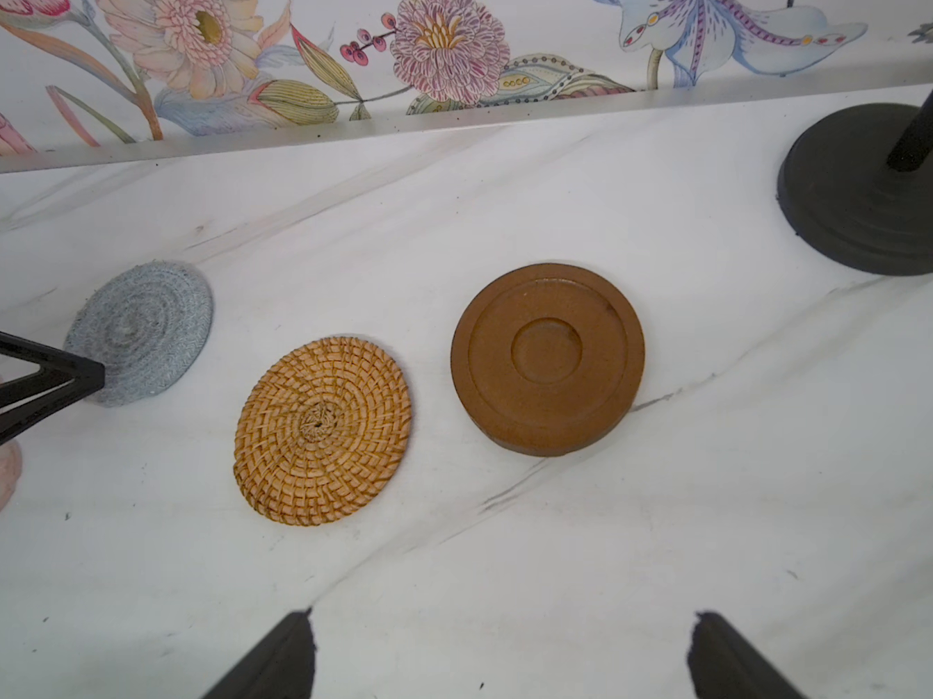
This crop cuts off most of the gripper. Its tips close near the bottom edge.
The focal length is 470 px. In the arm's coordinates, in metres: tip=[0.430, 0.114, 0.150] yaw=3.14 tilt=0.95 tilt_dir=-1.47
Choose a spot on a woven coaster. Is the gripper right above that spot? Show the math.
Woven coaster: pixel (143, 322)
Spot straight below the gripper: (545, 644)
Offset right in the image ≈ -0.273 m
Offset up in the image ≈ 0.183 m
Image right, in the arm's axes = (cos(yaw), sin(yaw)) = (cos(3.14), sin(3.14)) = (-1.000, 0.002)
Image up, in the arm's axes = (-sin(yaw), cos(yaw)) = (-0.002, -1.000)
Move = offset right × image right + offset up × image up = -0.273 × (-1.000, 0.002) + 0.183 × (-0.002, -1.000) = (0.273, -0.184) m
Goal = tip + move = (0.430, 0.114) + (0.273, -0.184) = (0.703, -0.070) m
Length of the move = √(0.273² + (-0.184)²) = 0.329 m
Lined up (within 0.02 m)? 0.329 ≥ 0.02, so no
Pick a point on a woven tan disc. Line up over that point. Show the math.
Woven tan disc: pixel (324, 421)
Spot straight below the gripper: (545, 644)
Offset right in the image ≈ -0.124 m
Offset up in the image ≈ 0.106 m
Image right, in the arm's axes = (cos(yaw), sin(yaw)) = (cos(3.14), sin(3.14)) = (-1.000, 0.002)
Image up, in the arm's axes = (-sin(yaw), cos(yaw)) = (-0.002, -1.000)
Move = offset right × image right + offset up × image up = -0.124 × (-1.000, 0.002) + 0.106 × (-0.002, -1.000) = (0.124, -0.106) m
Goal = tip + move = (0.430, 0.114) + (0.124, -0.106) = (0.554, 0.008) m
Length of the move = √(0.124² + (-0.106)²) = 0.163 m
Lined up before the move (within 0.02 m)? 0.163 ≥ 0.02, so no
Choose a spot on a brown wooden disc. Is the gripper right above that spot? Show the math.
Brown wooden disc: pixel (546, 342)
Spot straight below the gripper: (545, 644)
Offset right in the image ≈ 0.006 m
Offset up in the image ≈ 0.144 m
Image right, in the arm's axes = (cos(yaw), sin(yaw)) = (cos(3.14), sin(3.14)) = (-1.000, 0.002)
Image up, in the arm's axes = (-sin(yaw), cos(yaw)) = (-0.002, -1.000)
Move = offset right × image right + offset up × image up = 0.006 × (-1.000, 0.002) + 0.144 × (-0.002, -1.000) = (-0.006, -0.144) m
Goal = tip + move = (0.430, 0.114) + (-0.006, -0.144) = (0.424, -0.030) m
Length of the move = √((-0.006)² + (-0.144)²) = 0.144 m
Lined up (within 0.02 m)? 0.144 ≥ 0.02, so no
